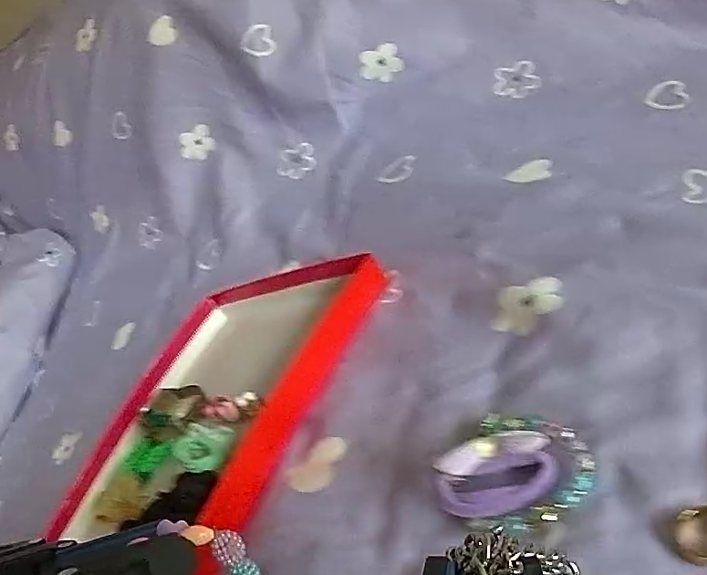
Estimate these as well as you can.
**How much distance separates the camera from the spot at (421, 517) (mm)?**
Somewhere near 224 millimetres.

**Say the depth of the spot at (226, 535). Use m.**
0.192 metres.

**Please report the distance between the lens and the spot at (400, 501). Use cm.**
23.8 centimetres or so.

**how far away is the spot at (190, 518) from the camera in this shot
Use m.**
Estimated at 0.297 metres.

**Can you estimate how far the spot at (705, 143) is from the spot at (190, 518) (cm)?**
It's about 41.2 centimetres.

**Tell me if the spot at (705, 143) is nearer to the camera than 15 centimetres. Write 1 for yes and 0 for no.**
0

